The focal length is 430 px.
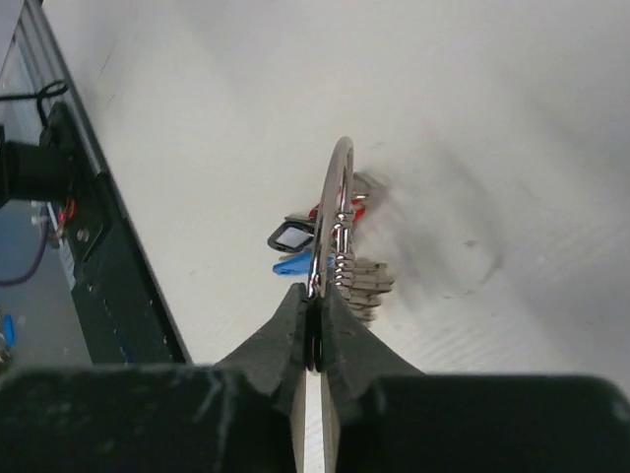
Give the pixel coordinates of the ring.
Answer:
(335, 211)

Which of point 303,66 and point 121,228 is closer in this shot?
point 303,66

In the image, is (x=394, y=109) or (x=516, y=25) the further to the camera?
(x=394, y=109)

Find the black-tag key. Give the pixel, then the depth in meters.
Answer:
(289, 237), 0.269 meters

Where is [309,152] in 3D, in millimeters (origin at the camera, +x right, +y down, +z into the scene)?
(-3, -54, 276)

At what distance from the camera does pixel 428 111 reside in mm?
227

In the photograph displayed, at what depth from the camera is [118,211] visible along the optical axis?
1.402 feet

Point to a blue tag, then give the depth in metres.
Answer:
[294, 262], 0.269 metres

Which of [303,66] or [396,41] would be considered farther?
[303,66]

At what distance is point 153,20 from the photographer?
1.296 ft

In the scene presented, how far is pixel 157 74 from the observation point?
38.6 cm

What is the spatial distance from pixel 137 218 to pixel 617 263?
1.216 ft

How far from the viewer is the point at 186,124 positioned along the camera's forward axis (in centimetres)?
35.8

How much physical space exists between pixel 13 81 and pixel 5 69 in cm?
4.4

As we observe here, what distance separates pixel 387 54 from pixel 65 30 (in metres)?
0.460

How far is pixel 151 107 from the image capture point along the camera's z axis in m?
0.391

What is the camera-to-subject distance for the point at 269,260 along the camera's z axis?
0.964ft

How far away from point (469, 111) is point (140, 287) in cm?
32.4

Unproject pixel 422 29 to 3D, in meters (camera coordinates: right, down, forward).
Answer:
(0.059, -0.113, 0.230)

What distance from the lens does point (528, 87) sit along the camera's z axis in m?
0.197
